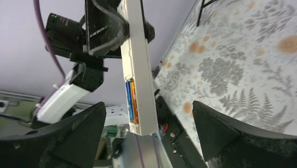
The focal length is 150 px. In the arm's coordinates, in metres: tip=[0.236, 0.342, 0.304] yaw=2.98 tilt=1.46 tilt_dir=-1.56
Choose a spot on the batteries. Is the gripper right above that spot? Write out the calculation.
Batteries: pixel (131, 101)
Spot straight below the gripper: (150, 104)
Error right in the picture ≈ -0.017 m
Error up in the picture ≈ 0.006 m
Picture right, in the arm's axes = (cos(yaw), sin(yaw)) = (cos(2.98), sin(2.98)) = (-0.987, 0.161)
Picture up, in the arm's axes = (-sin(yaw), cos(yaw)) = (-0.161, -0.987)
Move = error right * picture right + error up * picture up = -0.017 * (-0.987, 0.161) + 0.006 * (-0.161, -0.987) = (0.016, -0.009) m
New position = tip + move = (0.236, 0.342) + (0.016, -0.009) = (0.252, 0.333) m
Distance to move = sqrt(0.016^2 + (-0.009)^2) = 0.018 m
Lined up (within 0.02 m)? 0.018 < 0.02, so yes
